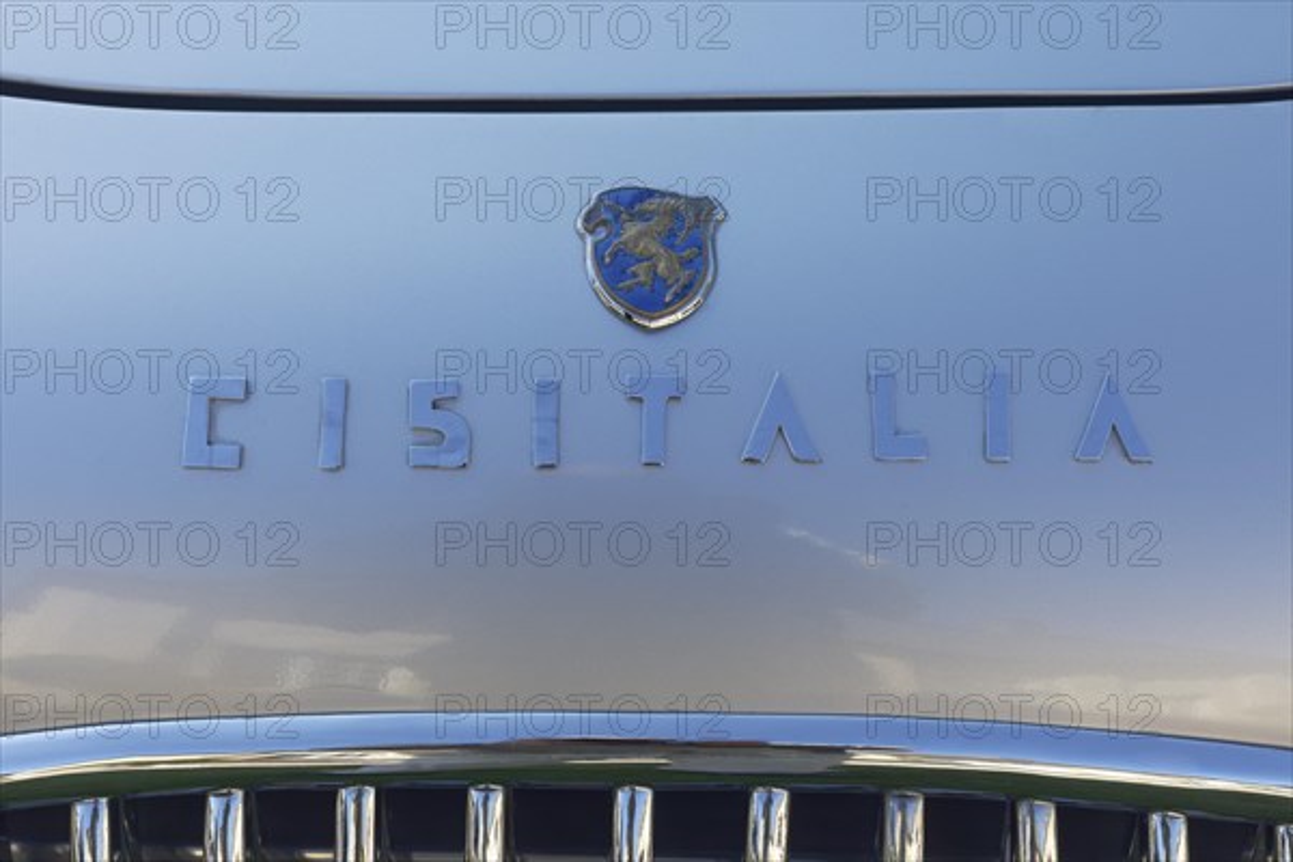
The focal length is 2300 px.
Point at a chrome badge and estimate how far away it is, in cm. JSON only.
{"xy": [651, 253], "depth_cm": 88.9}
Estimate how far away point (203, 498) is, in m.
0.88
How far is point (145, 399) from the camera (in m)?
0.88
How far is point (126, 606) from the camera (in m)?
0.89
